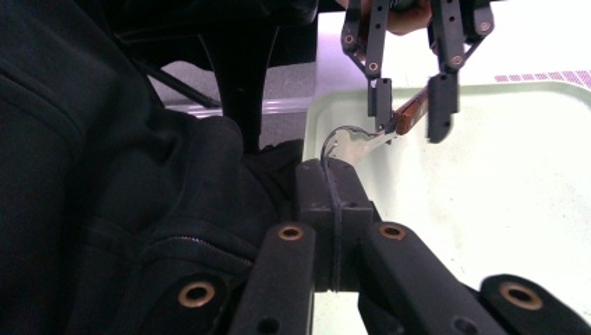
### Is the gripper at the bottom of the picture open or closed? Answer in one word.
Closed

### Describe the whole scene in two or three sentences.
A black gripper reaches up from the bottom of the view with its fingertips together, beside a pale tray. Near the top, a second black gripper is by a tool with a red-brown handle and a thin, shiny end, and part of a hand shows above it. Dark clothing fills much of the left side.

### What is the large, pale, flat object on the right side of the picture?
It is a pale greenish-white tray with a raised rim.

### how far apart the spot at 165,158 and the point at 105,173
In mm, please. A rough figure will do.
74 mm.

